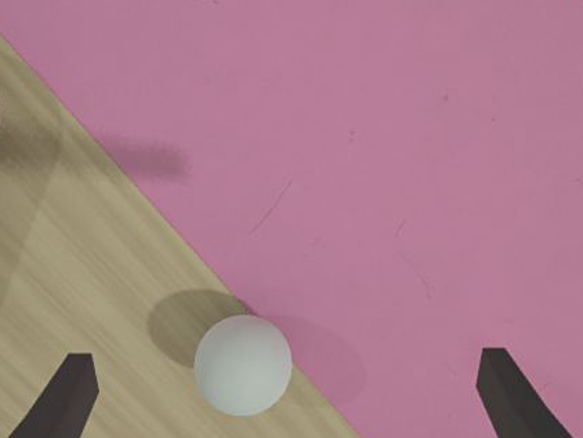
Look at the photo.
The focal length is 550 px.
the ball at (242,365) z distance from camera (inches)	8
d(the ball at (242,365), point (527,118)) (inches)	6
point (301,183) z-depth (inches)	9
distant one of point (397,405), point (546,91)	point (397,405)
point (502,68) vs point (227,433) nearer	point (502,68)
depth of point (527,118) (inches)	9
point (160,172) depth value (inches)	9
